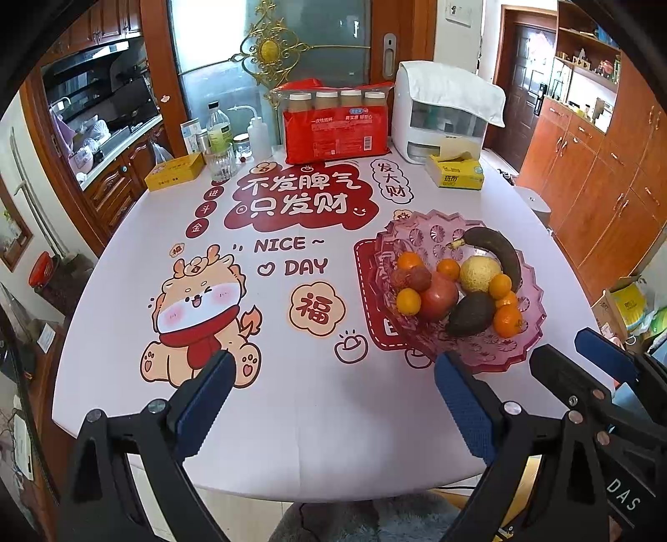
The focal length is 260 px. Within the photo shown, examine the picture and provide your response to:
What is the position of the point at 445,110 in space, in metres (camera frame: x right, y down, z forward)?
(0.290, -0.439, 0.497)

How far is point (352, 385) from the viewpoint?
30.3 cm

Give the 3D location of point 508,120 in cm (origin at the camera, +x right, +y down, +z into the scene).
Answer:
(214.8, -197.5, 208.7)

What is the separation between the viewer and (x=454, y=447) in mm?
244

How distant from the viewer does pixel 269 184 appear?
0.583 metres

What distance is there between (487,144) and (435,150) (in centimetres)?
298.4

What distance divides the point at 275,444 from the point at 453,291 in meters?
0.296

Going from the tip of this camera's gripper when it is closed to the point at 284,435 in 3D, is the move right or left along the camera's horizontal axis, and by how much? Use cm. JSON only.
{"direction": "left", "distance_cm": 5.6}

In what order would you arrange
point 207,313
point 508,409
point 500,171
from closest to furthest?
1. point 508,409
2. point 207,313
3. point 500,171

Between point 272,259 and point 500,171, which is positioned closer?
point 272,259

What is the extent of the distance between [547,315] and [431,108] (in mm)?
543

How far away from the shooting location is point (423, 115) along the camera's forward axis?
51.7cm

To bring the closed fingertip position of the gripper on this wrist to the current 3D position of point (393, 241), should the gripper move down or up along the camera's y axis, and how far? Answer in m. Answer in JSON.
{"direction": "up", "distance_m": 0.097}

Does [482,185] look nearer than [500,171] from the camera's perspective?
Yes

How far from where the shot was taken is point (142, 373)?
301 millimetres

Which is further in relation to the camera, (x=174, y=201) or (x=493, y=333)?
(x=174, y=201)

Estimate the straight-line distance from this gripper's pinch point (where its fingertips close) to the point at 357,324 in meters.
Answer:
0.229

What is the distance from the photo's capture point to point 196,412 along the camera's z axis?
0.072 metres

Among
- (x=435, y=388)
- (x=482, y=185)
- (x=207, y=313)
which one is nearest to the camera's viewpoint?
(x=435, y=388)

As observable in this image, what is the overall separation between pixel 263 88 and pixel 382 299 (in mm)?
748

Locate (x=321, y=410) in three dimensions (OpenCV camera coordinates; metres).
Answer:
(-0.013, 0.154, 0.285)

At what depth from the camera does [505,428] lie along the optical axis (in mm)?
58

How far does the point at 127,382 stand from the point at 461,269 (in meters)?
0.554

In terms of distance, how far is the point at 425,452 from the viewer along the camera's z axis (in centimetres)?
24.5

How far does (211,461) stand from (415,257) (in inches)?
15.31

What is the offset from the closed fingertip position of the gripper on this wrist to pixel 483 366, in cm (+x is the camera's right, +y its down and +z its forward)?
(17.1, 5.9, 11.1)

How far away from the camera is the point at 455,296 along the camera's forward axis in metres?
0.310
